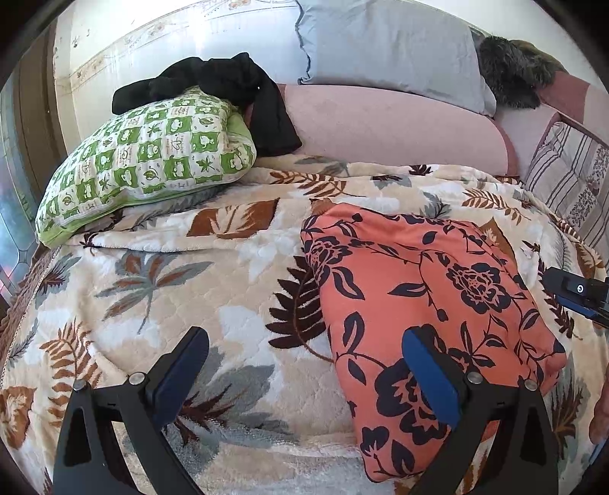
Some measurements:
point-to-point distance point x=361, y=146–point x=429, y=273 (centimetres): 35.9
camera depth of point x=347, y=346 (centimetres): 14.2
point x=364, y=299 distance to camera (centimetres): 15.8
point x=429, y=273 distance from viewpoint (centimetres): 17.7
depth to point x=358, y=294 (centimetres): 16.2
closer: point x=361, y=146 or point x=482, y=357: point x=482, y=357
